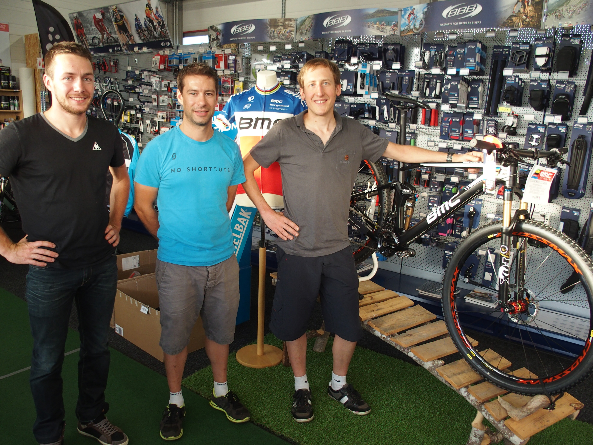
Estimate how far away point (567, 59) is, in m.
3.166
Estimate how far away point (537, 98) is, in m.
3.311
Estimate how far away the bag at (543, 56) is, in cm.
329.9
